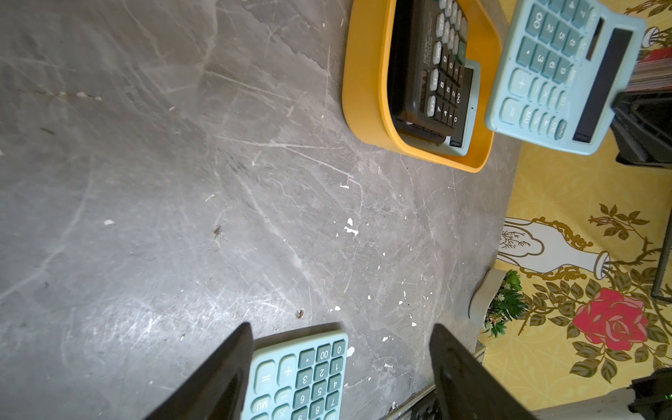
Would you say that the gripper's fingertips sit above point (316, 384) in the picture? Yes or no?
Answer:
Yes.
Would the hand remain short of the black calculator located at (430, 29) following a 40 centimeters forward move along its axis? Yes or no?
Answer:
no
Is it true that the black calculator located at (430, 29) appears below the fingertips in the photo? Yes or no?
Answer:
No.
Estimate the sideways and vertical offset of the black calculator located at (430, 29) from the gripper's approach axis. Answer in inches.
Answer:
To center the black calculator located at (430, 29) on the tool axis, the gripper moves 3.1 inches right and 4.8 inches up.
